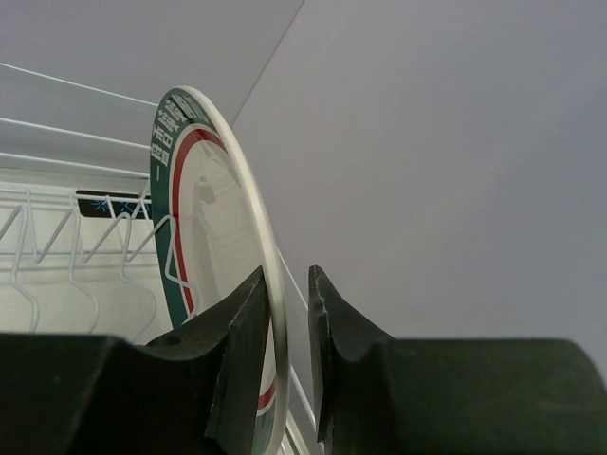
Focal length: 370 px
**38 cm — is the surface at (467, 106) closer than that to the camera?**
yep

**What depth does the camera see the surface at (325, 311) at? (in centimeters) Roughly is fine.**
10 cm

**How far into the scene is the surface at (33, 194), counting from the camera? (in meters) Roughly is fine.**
0.32 m

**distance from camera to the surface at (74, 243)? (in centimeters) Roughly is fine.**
31 cm

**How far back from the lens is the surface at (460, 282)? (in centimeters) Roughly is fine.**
25 cm

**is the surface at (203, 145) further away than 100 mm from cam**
yep

